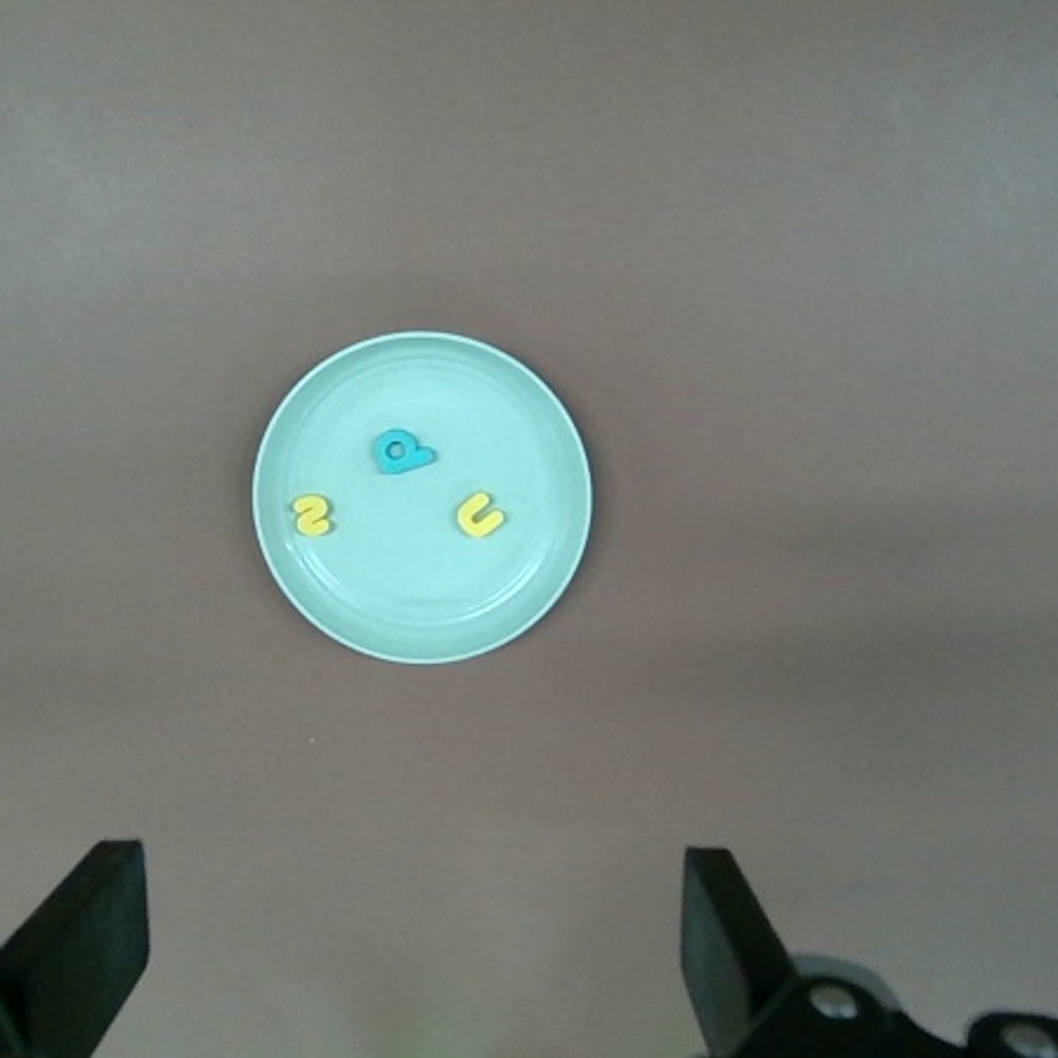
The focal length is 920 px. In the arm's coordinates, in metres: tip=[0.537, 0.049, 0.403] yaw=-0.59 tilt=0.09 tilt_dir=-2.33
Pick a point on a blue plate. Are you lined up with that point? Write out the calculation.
Blue plate: pixel (421, 485)
Going straight down, the gripper lands at: (468, 499)
Gap right in the picture ~ -0.028 m
Gap up in the picture ~ 0.009 m
Picture right, in the arm's axes = (cos(yaw), sin(yaw)) = (cos(-0.59), sin(-0.59)) = (0.831, -0.556)
Picture up, in the arm's axes = (-sin(yaw), cos(yaw)) = (0.556, 0.831)
Move = gap right * picture right + gap up * picture up = -0.028 * (0.831, -0.556) + 0.009 * (0.556, 0.831) = (-0.018, 0.023) m
New position = tip + move = (0.537, 0.049) + (-0.018, 0.023) = (0.519, 0.072) m
Length of the move = sqrt((-0.018)**2 + 0.023**2) = 0.029 m
Lined up (within 0.02 m)? 0.029 >= 0.02, so no
